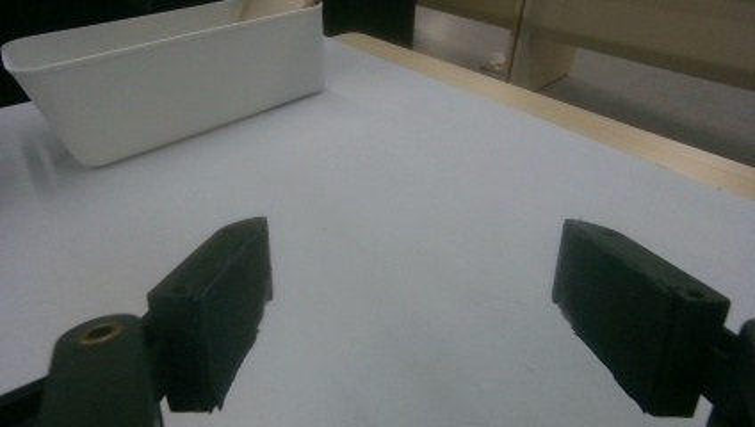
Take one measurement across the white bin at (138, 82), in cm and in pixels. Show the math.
True span ≈ 25.3 cm
Edges: (38, 105), (320, 54)
Span in the image = √((320 − 38)² + (105 − 54)²) = 287 px
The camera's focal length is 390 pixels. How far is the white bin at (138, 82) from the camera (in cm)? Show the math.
Depth = focal length × true span / span in the image = 390 × 25.3 / 287 = 34.4 cm
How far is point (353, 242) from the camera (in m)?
0.273
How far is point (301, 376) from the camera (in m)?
0.202
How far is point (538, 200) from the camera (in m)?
0.301
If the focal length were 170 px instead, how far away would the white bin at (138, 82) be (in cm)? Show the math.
Depth = focal length × true span / span in the image = 170 × 25.3 / 287 = 15.0 cm
